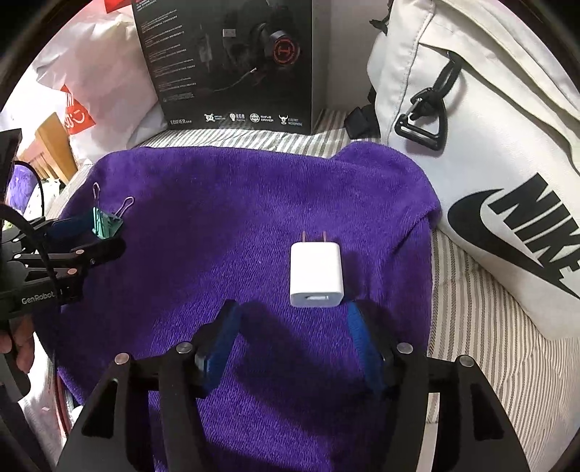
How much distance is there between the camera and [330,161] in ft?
0.466

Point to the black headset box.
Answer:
[232, 62]

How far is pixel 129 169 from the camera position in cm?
17.9

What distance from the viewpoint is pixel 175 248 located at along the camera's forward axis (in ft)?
0.492

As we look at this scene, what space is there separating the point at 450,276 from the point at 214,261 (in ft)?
0.558

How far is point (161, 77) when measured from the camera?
0.180 meters

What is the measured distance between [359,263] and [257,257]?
65mm

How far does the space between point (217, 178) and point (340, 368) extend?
16.0cm

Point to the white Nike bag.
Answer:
(489, 145)

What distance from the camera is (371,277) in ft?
0.428

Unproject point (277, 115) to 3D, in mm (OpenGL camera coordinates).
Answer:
(-19, 144, -214)

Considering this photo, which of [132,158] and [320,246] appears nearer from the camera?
[320,246]

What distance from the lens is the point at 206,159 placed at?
16.1cm

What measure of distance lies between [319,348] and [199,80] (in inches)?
11.06

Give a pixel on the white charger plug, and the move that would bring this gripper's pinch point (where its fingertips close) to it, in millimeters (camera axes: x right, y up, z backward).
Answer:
(315, 276), offset (9, 22, 21)

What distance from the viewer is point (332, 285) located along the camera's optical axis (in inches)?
4.17

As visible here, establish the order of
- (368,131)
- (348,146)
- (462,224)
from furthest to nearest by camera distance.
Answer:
(368,131) → (348,146) → (462,224)

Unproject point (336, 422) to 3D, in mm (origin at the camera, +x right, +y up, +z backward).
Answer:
(22, -93, -91)

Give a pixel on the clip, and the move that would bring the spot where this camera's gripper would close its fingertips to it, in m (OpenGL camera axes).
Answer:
(105, 225), offset (-0.173, 0.056, -0.020)

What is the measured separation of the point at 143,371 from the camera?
0.060m
